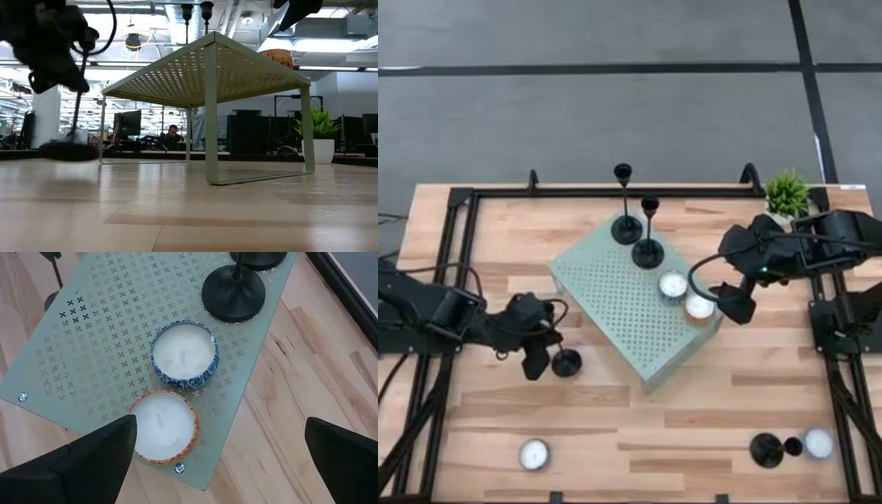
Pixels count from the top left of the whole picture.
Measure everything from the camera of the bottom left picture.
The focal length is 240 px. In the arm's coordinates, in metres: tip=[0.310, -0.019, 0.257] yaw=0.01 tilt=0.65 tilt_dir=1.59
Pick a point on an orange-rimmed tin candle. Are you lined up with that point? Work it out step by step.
Orange-rimmed tin candle: at (163, 427)
Going straight down, the gripper lands at: (212, 440)
Gap right in the image ≈ -0.041 m
Gap up in the image ≈ 0.008 m
Image right, in the arm's axes = (cos(yaw), sin(yaw)) = (cos(0.01), sin(0.01)) = (1.000, 0.010)
Image up, in the arm's axes = (-sin(yaw), cos(yaw)) = (-0.010, 1.000)
Move = gap right × image right + gap up × image up = -0.041 × (1.000, 0.010) + 0.008 × (-0.010, 1.000) = (-0.041, 0.008) m
Target = tip + move = (0.310, -0.019) + (-0.041, 0.008) = (0.269, -0.011) m
Length of the move = √((-0.041)² + 0.008²) = 0.042 m
Lined up (within 0.02 m)? 0.042 ≥ 0.02, so no
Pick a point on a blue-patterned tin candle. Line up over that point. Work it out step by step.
Blue-patterned tin candle: at (184, 354)
Going straight down, the gripper lands at: (212, 440)
Gap right in the image ≈ -0.025 m
Gap up in the image ≈ 0.072 m
Image right, in the arm's axes = (cos(yaw), sin(yaw)) = (cos(0.01), sin(0.01)) = (1.000, 0.010)
Image up, in the arm's axes = (-sin(yaw), cos(yaw)) = (-0.010, 1.000)
Move = gap right × image right + gap up × image up = -0.025 × (1.000, 0.010) + 0.072 × (-0.010, 1.000) = (-0.026, 0.072) m
Target = tip + move = (0.310, -0.019) + (-0.026, 0.072) = (0.284, 0.053) m
Length of the move = √((-0.026)² + 0.072²) = 0.077 m
Lined up to begin with (within 0.02 m)? 0.077 ≥ 0.02, so no
